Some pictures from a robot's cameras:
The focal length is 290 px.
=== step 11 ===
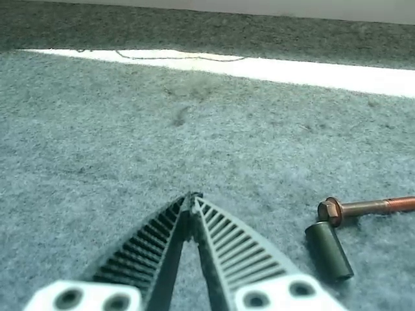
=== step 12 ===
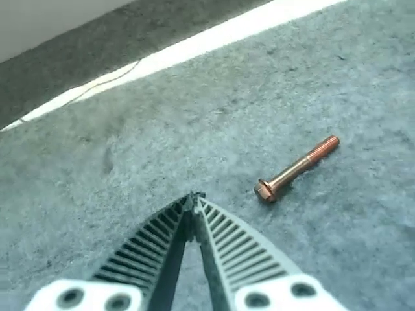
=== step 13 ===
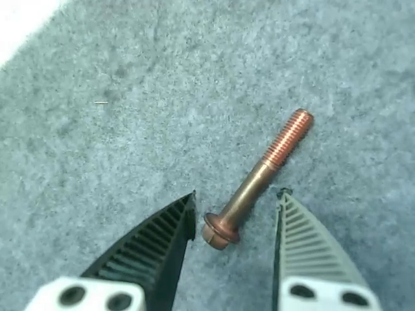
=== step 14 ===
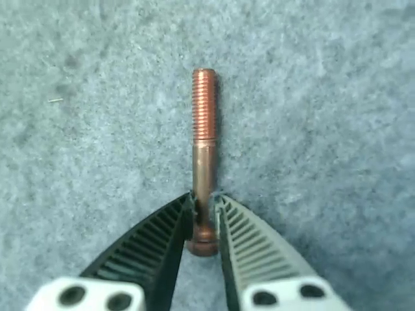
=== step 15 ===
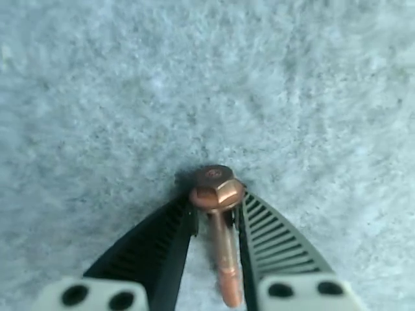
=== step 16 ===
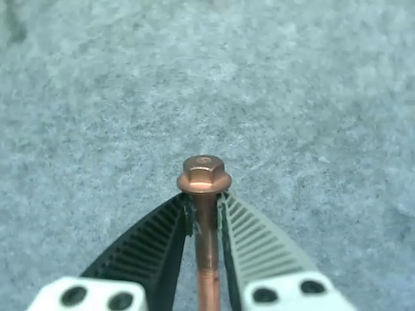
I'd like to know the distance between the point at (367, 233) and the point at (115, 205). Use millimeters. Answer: Taking depth into account, the point at (367, 233) and the point at (115, 205) are 162 millimetres apart.
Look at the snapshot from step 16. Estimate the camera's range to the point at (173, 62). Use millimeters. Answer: From the lens, the point at (173, 62) is about 167 millimetres away.
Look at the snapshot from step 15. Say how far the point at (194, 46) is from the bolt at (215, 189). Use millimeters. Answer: The point at (194, 46) and the bolt at (215, 189) sit about 49 millimetres from each other.
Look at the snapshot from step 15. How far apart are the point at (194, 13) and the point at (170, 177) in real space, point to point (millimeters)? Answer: As the crow flies, the point at (194, 13) to the point at (170, 177) is 58 millimetres.
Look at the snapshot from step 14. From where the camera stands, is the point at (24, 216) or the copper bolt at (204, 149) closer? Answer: Depth-wise, of the point at (24, 216) and the copper bolt at (204, 149), the nearer is the copper bolt at (204, 149).
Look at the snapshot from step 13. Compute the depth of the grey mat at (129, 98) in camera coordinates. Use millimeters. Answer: The grey mat at (129, 98) appears at a camera distance of 153 millimetres.
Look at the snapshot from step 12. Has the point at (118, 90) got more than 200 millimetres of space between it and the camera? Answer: Yes.
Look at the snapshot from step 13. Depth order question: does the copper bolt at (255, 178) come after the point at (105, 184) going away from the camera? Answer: No.
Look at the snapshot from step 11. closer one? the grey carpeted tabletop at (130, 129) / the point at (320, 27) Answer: Of the point at (320, 27) and the grey carpeted tabletop at (130, 129), the one nearer the lens is the grey carpeted tabletop at (130, 129).
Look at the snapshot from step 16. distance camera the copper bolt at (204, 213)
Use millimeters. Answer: The distance from the camera to the copper bolt at (204, 213) is 114 millimetres.
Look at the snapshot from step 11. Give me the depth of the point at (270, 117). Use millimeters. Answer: The depth of the point at (270, 117) is 281 millimetres.
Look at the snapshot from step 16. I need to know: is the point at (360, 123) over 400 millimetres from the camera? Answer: No.
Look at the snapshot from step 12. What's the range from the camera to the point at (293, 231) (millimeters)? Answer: The camera is separated from the point at (293, 231) by 212 millimetres.
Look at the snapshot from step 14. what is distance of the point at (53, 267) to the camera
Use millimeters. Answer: The scene depth at the point at (53, 267) is 155 millimetres.
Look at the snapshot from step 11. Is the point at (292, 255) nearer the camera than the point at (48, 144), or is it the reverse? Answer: Depth-wise, of the point at (292, 255) and the point at (48, 144), the nearer is the point at (292, 255).
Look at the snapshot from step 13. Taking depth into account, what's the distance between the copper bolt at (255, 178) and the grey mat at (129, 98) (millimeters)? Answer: The copper bolt at (255, 178) and the grey mat at (129, 98) sit about 77 millimetres from each other.
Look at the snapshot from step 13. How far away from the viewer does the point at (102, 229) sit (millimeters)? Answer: The distance between the lens and the point at (102, 229) is 165 millimetres.
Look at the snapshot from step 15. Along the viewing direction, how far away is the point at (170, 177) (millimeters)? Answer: The range from the camera to the point at (170, 177) is 113 millimetres.
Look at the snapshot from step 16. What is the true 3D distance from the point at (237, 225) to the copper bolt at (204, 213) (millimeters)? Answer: Measured point to point, the point at (237, 225) and the copper bolt at (204, 213) are 16 millimetres apart.
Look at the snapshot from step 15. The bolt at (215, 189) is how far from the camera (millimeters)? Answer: Along the camera's viewing axis, the bolt at (215, 189) is 105 millimetres out.
